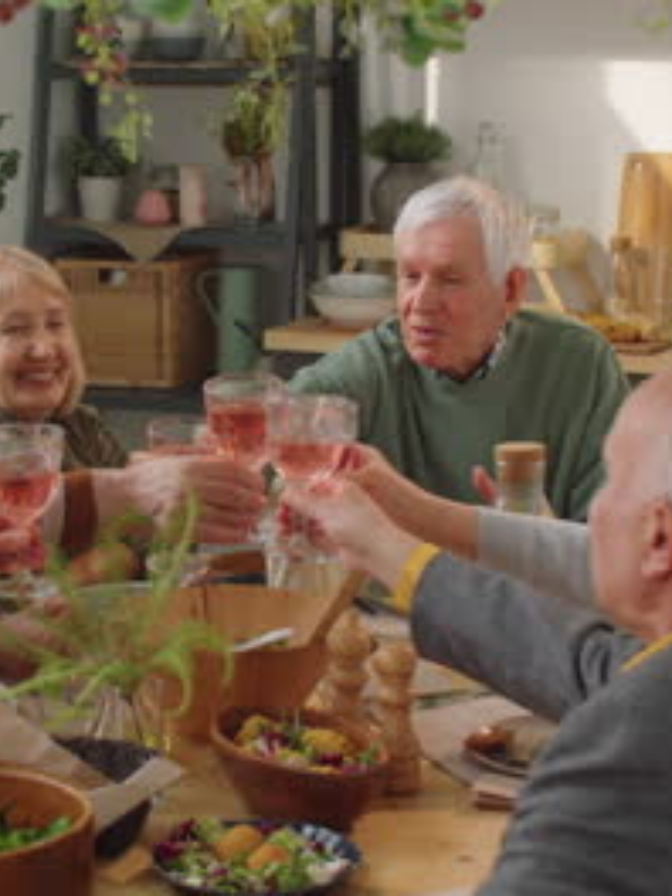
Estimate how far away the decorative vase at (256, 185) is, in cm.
506.6
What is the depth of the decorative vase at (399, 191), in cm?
503.5
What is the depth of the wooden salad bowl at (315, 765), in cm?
187.4
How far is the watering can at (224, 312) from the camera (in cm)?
519.5
